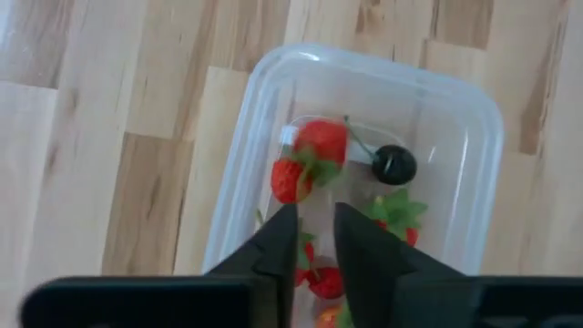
How far forward must the end effector still travel before its fingertips draw level with the tupperware at (x=392, y=70)? Report lengths in mm. Answer in a sentence. -> The axial distance from the jaws to the tupperware at (x=392, y=70) is 49 millimetres.
Left/right offset of the tupperware at (x=392, y=70) with respect to the end effector? Report lengths in mm. Answer in a sentence. -> The left/right displacement of the tupperware at (x=392, y=70) relative to the tool tip is 36 millimetres right.
How far to go forward till I'm level with the produce at (x=318, y=149)? Report lengths in mm. Answer in a sentence. -> Projected onto the approach axis, the distance from the fingertips to the produce at (x=318, y=149) comes to 59 millimetres.
Verify: TCP axis passes within 21 millimetres of the produce at (x=318, y=149). (Y/N) -> Y.
